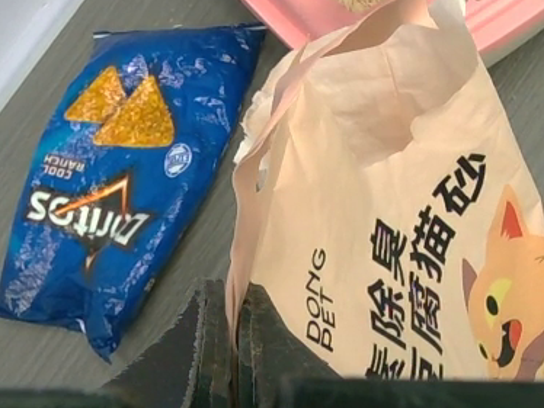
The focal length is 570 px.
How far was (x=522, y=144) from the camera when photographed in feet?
1.355

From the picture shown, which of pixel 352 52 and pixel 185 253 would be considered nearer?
pixel 352 52

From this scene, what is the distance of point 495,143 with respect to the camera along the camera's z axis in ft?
0.846

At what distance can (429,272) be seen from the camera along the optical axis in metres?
0.229

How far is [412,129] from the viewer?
22.4 cm

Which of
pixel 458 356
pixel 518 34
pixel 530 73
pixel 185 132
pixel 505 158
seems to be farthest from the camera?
pixel 185 132

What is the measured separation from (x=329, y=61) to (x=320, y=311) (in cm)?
8.5

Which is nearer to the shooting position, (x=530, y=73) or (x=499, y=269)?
(x=499, y=269)

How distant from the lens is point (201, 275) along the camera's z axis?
1.520 ft

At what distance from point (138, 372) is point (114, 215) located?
414 mm

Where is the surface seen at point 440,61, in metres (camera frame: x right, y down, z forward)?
(0.065, -0.055, 0.227)

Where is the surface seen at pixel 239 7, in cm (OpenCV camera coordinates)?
(-3.1, -18.2, 53.4)

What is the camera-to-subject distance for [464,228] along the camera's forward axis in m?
0.248

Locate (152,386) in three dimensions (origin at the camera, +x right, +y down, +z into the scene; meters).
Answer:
(-0.017, 0.026, 0.078)

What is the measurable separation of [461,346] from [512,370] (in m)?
0.064

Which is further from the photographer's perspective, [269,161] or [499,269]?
[499,269]

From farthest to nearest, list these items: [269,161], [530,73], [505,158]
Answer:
[530,73]
[505,158]
[269,161]

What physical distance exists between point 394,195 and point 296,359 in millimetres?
135

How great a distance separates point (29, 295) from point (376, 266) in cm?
38.1

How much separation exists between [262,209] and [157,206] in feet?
1.009

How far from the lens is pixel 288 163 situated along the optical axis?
170 mm

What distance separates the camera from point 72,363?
477mm

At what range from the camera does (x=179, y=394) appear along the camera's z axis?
0.074 m
